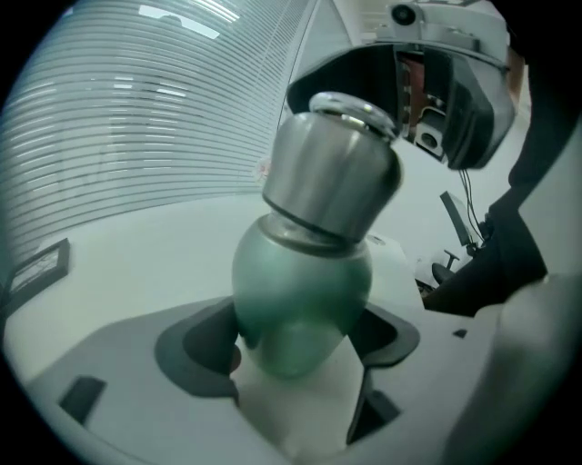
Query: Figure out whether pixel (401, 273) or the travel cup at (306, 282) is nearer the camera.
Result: travel cup at (306, 282)
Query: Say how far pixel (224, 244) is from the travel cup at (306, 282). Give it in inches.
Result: 8.1
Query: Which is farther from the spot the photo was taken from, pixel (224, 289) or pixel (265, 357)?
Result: pixel (224, 289)
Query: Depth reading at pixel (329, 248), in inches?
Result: 1.8
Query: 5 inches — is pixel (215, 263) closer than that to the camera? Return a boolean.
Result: false
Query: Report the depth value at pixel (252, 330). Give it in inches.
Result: 2.3
